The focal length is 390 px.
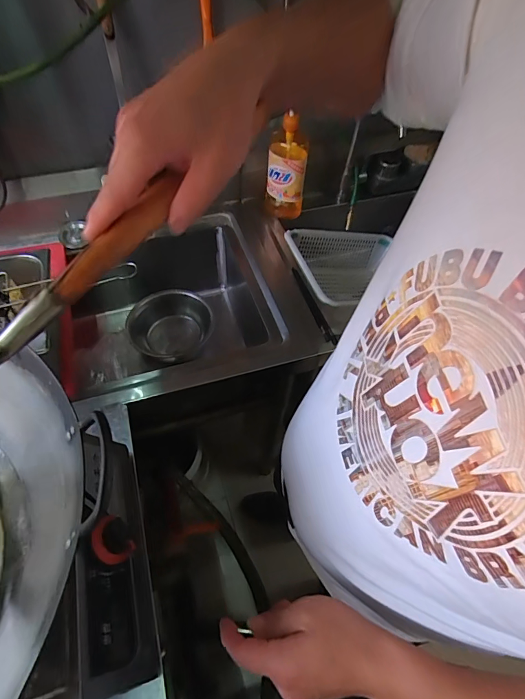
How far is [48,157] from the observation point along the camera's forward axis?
0.82 meters

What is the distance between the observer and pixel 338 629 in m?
0.31

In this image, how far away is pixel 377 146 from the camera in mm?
1078

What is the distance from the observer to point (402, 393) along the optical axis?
0.842ft

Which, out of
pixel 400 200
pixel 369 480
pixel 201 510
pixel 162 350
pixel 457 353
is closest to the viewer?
pixel 457 353

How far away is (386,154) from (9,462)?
1.15m

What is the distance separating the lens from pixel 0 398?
406 millimetres

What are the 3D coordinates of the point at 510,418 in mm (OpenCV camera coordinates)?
(121, 34, 190)

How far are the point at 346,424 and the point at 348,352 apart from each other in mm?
60

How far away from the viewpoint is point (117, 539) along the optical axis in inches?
17.81

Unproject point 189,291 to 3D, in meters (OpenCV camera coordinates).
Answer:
(-0.210, -0.168, 1.109)

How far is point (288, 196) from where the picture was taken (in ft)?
3.39

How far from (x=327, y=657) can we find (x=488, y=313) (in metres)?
0.29

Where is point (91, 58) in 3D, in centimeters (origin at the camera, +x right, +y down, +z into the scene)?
(-27.1, -46.1, 62.0)

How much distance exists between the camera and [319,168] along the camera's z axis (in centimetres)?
105.3

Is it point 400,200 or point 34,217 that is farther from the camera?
point 400,200

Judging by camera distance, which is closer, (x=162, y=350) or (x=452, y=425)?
(x=452, y=425)

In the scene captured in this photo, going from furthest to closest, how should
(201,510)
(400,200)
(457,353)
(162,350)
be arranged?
(400,200), (162,350), (201,510), (457,353)

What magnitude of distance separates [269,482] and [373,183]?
3.558 feet

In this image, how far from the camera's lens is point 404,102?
349 mm

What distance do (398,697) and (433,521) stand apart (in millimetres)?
174

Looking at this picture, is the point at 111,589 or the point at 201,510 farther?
the point at 201,510

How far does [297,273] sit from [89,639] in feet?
2.64
